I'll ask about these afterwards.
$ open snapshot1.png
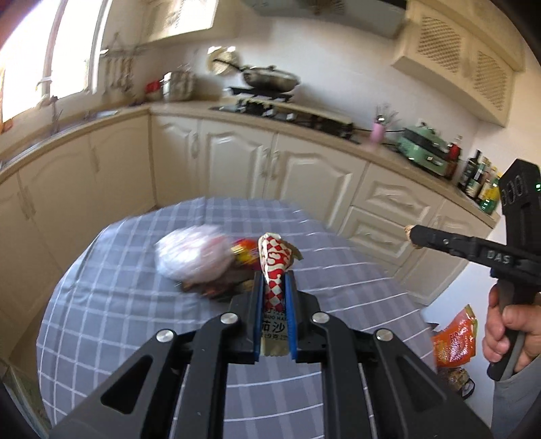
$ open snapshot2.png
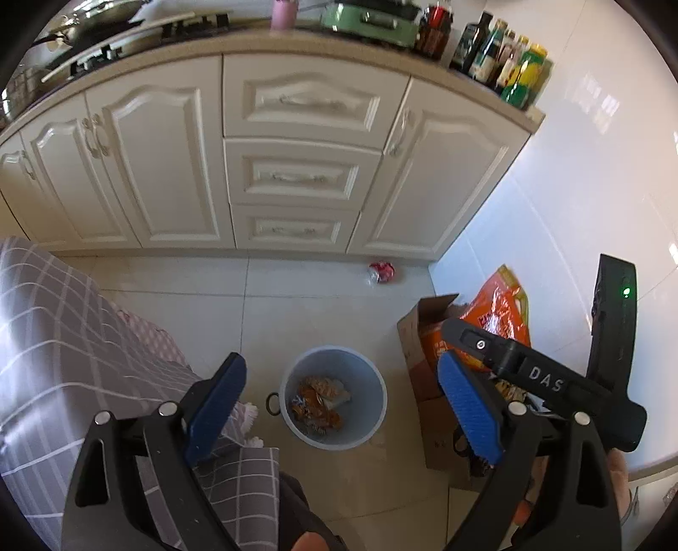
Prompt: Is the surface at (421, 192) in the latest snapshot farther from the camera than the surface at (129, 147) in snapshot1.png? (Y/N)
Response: N.

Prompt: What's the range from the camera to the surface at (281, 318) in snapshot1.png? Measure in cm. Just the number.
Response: 10.3

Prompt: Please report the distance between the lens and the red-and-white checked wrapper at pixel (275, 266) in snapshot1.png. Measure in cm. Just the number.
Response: 12.0

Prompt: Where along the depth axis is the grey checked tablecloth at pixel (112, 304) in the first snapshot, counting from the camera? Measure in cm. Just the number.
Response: 19.3

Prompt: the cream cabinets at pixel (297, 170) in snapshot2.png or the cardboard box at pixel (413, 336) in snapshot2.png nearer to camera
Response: cream cabinets

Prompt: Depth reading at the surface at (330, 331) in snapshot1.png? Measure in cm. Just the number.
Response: 7.0

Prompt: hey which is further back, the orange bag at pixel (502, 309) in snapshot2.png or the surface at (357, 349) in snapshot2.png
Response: surface at (357, 349) in snapshot2.png

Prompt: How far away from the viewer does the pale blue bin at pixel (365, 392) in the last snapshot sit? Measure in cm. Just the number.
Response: 66.4

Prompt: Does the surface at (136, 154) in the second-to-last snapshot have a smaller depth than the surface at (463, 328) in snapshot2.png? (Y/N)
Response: N.

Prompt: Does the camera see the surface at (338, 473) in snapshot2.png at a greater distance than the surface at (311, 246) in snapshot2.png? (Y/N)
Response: N.

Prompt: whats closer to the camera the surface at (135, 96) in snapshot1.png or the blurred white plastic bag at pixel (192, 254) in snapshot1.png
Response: blurred white plastic bag at pixel (192, 254) in snapshot1.png

